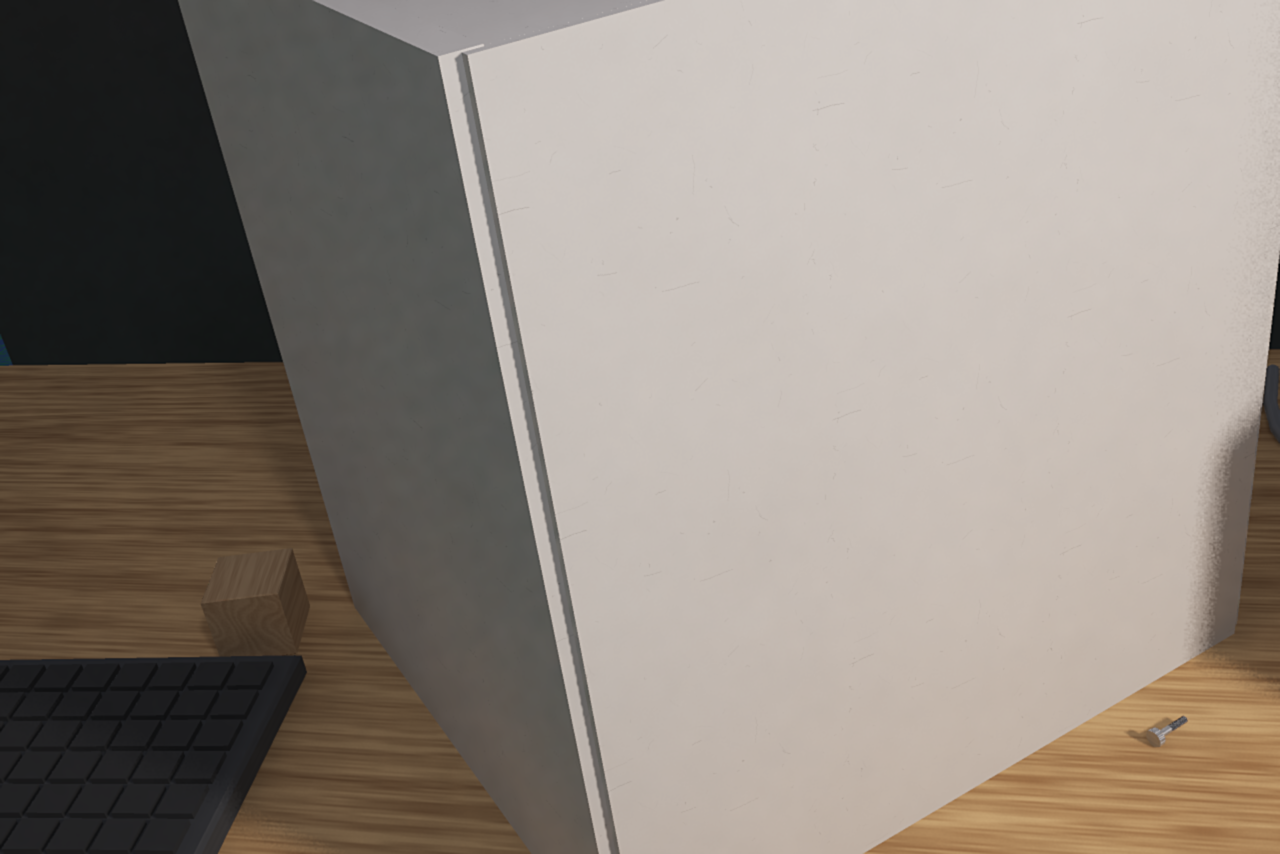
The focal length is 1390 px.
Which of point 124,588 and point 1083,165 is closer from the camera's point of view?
point 1083,165

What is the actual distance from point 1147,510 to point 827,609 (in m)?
0.15

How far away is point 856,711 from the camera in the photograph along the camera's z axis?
48.2 cm

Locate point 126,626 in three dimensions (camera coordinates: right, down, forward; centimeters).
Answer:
(-25.8, 10.0, 70.0)

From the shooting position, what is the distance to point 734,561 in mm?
423

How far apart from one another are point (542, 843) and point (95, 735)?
0.22 m

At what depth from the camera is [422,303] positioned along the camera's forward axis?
398 mm

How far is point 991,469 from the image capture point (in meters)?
0.47

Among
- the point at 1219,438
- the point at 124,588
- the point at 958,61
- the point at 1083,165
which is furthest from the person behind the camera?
the point at 124,588

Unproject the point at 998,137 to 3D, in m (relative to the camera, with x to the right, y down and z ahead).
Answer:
(0.106, -0.086, 0.411)

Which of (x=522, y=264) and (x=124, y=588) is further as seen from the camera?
(x=124, y=588)

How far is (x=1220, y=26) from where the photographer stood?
442 millimetres

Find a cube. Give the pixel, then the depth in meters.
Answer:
(256,604), 0.647 meters

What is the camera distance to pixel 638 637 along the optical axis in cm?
41.5

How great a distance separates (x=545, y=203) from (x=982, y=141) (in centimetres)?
14.3

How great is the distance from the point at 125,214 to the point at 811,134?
0.99m

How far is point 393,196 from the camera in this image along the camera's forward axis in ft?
1.27

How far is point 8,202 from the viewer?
1.24 m
